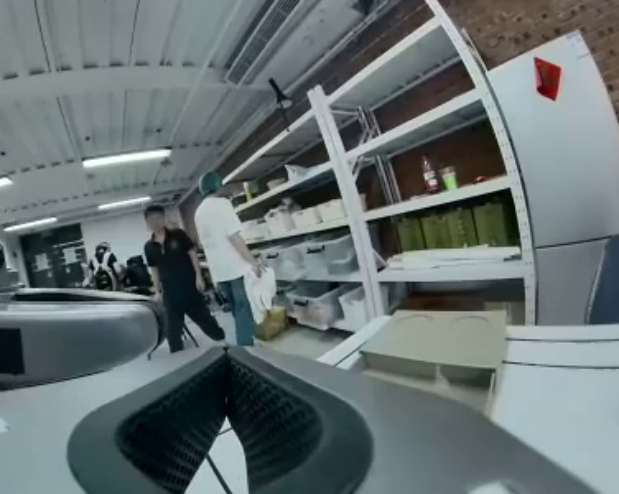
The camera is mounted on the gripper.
Are the camera and the point at (325, 343) less than 310 cm apart?
Yes
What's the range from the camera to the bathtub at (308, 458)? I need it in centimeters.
Bathtub not found
From where this photo was taken, how far away is the point at (239, 325)? I need it in centimeters.
185 cm
Locate any container and estimate the distance from the camera (centimeters).
(435, 346), 44 cm
